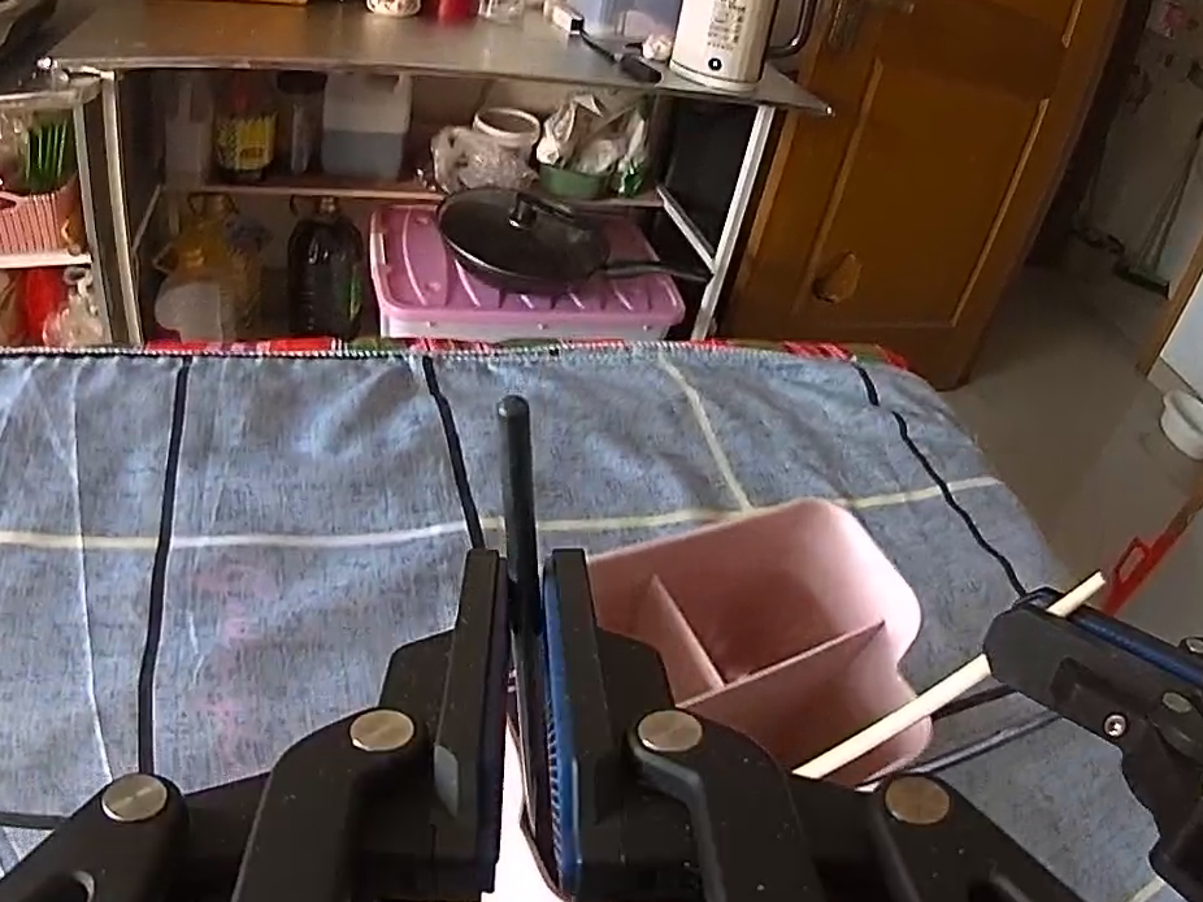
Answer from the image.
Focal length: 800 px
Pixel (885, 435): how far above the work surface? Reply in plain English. Its height is 0.000 metres.
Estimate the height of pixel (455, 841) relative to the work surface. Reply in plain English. It's 0.246 metres up.
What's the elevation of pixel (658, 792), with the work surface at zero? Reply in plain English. It's 0.246 metres up.
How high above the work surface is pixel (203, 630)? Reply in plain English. Its height is 0.000 metres.
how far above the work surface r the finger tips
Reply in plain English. I'd estimate 0.218 metres.
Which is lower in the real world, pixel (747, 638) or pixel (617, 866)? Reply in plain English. Pixel (747, 638) is lower.
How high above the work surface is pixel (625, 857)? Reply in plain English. Its height is 0.249 metres.
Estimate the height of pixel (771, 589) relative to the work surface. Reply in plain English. It's 0.102 metres up.
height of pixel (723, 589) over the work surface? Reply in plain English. Its height is 0.109 metres.
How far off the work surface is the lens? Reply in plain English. It's 0.324 metres up.
